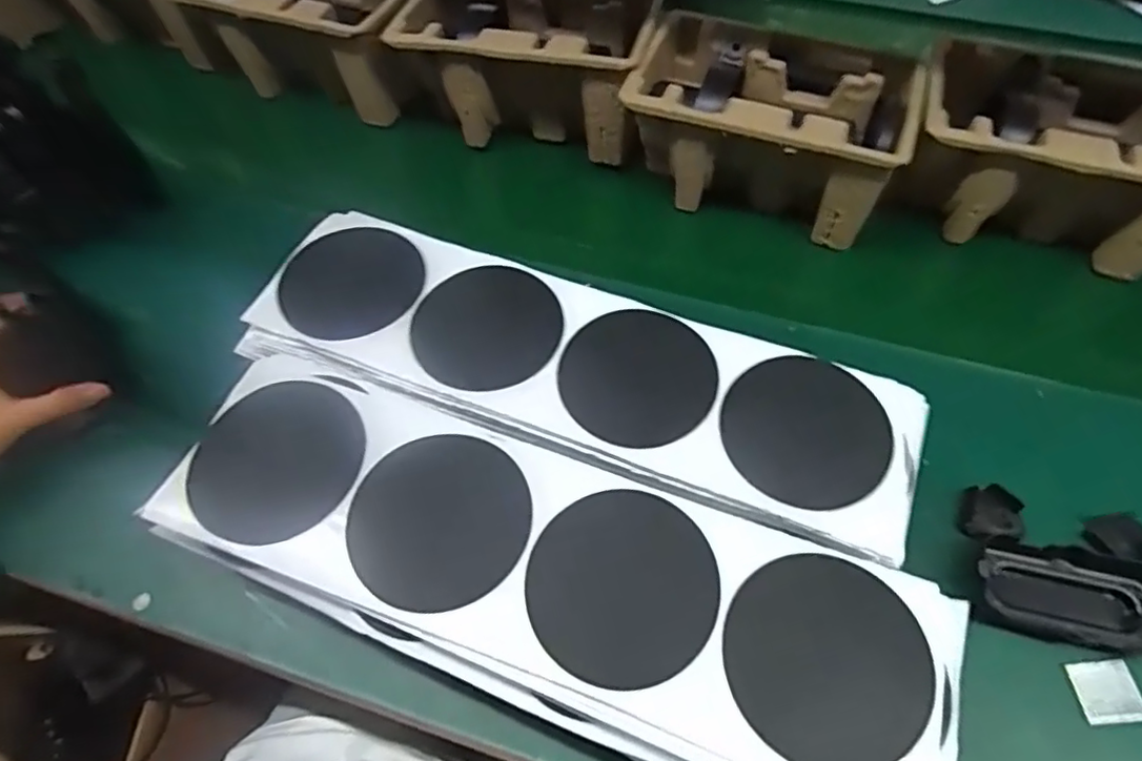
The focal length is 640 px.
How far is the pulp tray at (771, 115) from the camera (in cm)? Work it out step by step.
Edge pixels: (618, 93), (913, 157)
True size ≈ 26.4 cm
Size in the image = √((913 - 618)² + (157 - 93)²) = 302 px
Depth = focal length · true size / size in the image = 640 · 26.4 / 302 = 55.9 cm
